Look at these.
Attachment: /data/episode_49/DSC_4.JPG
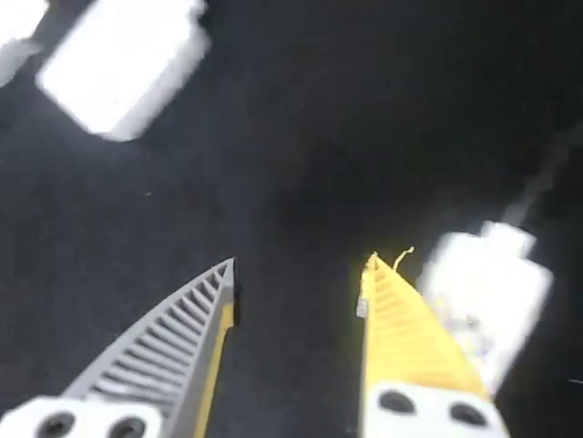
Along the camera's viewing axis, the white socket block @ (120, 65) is 14.8 cm out.
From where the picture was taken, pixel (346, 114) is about 15.2 cm away.
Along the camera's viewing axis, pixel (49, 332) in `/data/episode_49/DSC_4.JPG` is 17.2 cm out.
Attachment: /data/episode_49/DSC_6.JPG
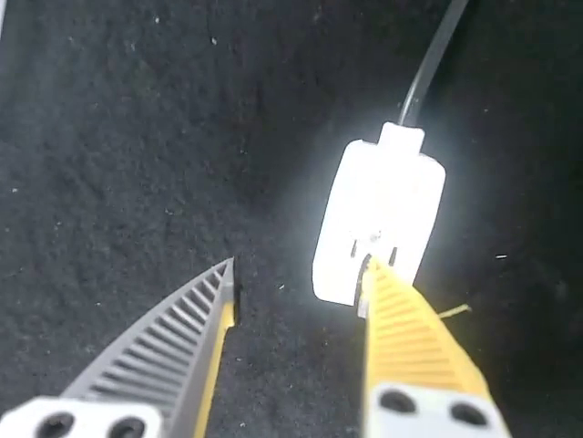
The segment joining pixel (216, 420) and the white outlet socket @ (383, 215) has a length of 11.1 cm.
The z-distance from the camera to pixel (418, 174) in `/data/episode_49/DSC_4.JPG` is 14.8 cm.
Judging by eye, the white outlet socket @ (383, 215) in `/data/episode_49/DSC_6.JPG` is 12.3 cm from the camera.
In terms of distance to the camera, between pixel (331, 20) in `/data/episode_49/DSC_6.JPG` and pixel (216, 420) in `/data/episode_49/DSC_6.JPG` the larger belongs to pixel (216, 420) in `/data/episode_49/DSC_6.JPG`.
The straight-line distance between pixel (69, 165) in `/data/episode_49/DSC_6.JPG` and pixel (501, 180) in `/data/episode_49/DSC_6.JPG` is 14.4 cm.
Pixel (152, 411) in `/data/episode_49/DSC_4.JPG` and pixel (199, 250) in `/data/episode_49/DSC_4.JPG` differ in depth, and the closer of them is pixel (152, 411) in `/data/episode_49/DSC_4.JPG`.
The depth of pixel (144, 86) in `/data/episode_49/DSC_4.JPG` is 15.0 cm.
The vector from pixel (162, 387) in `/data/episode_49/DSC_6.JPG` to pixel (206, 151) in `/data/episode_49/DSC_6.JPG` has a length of 7.9 cm.
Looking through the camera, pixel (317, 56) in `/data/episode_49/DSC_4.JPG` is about 15.3 cm away.
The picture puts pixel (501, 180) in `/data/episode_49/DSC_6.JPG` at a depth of 13.4 cm.
